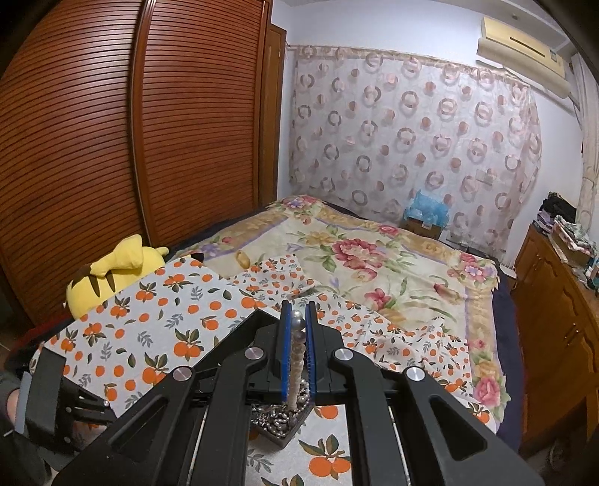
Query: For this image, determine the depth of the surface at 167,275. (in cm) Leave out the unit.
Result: 42.7
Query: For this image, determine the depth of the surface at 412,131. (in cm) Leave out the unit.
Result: 151.9
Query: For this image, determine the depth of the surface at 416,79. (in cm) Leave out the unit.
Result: 126.9
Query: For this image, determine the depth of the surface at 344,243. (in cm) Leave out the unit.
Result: 115.3
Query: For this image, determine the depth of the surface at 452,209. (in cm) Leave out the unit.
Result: 159.7
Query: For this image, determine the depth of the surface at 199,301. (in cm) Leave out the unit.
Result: 37.8
